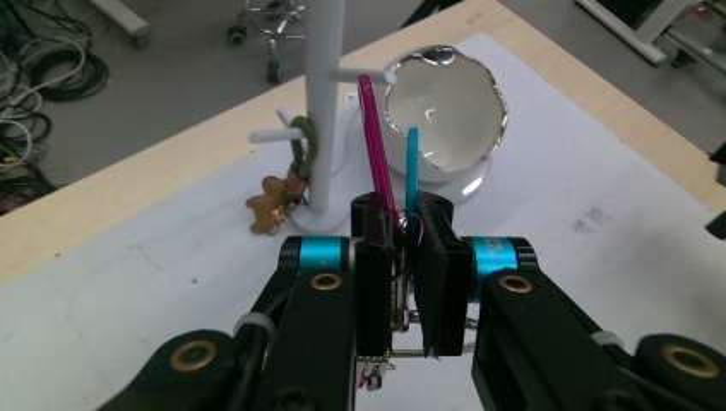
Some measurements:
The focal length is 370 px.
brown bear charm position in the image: (269, 206)
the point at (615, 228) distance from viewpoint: 417 mm
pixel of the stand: (321, 103)
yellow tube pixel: Not visible
